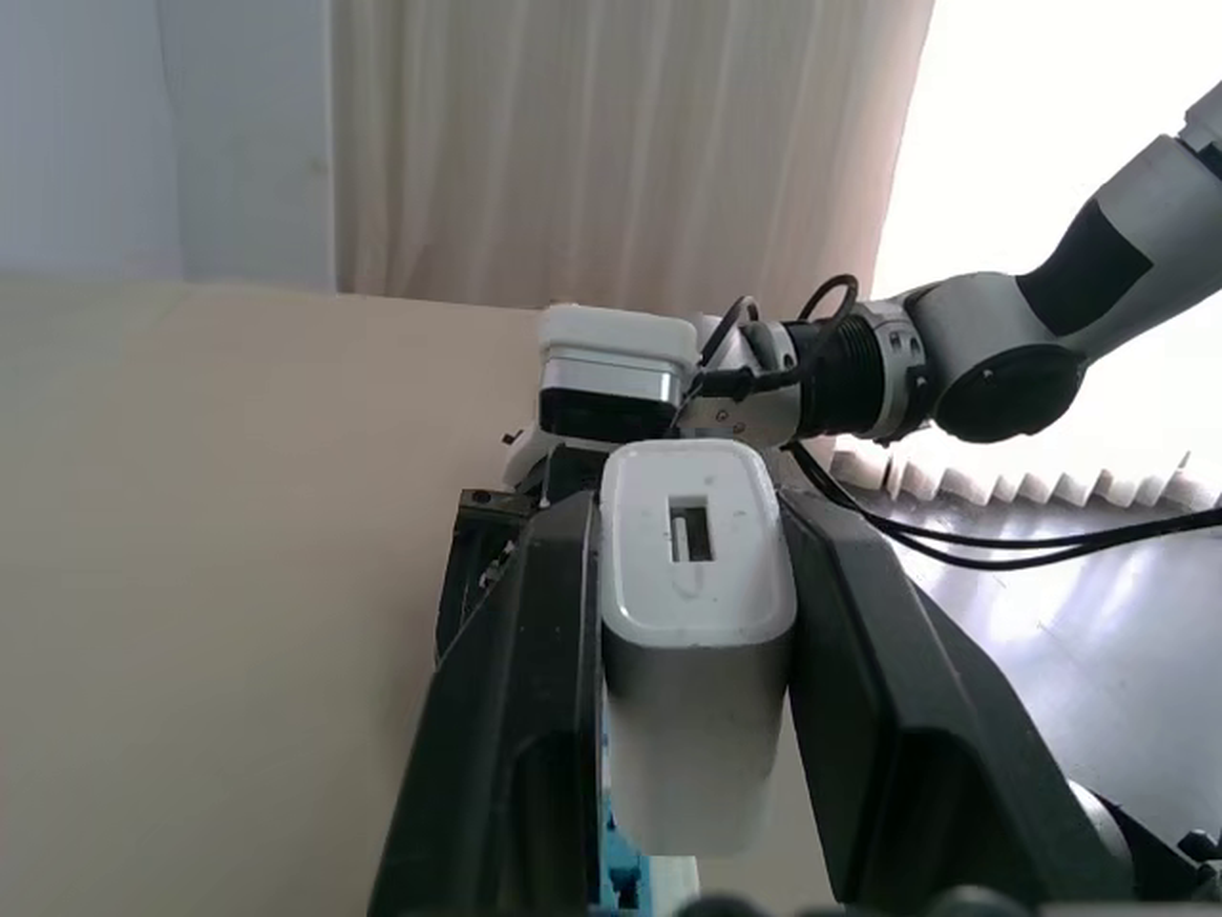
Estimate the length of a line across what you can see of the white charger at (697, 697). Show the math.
Physical span ≈ 5.8 cm
Edges: (697, 440), (697, 854)
Apparent span = 854 - 440 = 414 px
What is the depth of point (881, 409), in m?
0.342
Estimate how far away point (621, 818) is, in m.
0.102
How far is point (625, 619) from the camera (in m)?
0.081
